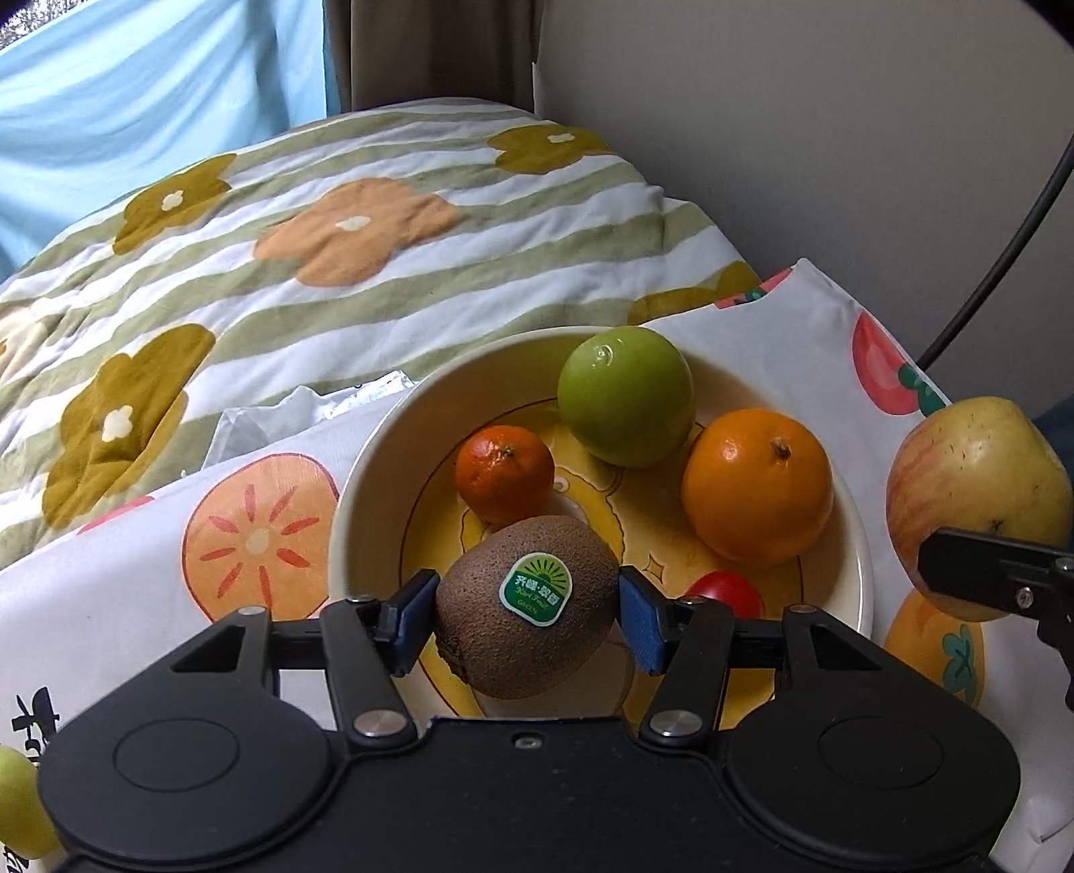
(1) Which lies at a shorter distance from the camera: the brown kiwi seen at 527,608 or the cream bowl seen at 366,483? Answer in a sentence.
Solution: Comparing the brown kiwi seen at 527,608 and the cream bowl seen at 366,483, the smaller distance from the camera belongs to the brown kiwi.
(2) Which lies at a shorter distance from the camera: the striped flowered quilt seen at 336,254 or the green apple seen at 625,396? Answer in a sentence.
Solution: Comparing the striped flowered quilt seen at 336,254 and the green apple seen at 625,396, the smaller distance from the camera belongs to the green apple.
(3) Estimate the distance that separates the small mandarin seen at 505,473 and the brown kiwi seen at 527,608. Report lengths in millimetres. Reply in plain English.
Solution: Straight-line distance, the small mandarin seen at 505,473 to the brown kiwi seen at 527,608: 59 mm.
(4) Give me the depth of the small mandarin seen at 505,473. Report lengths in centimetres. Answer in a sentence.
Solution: Looking through the camera, the small mandarin seen at 505,473 is about 17.2 cm away.
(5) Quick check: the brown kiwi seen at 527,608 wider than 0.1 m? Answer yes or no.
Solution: No.
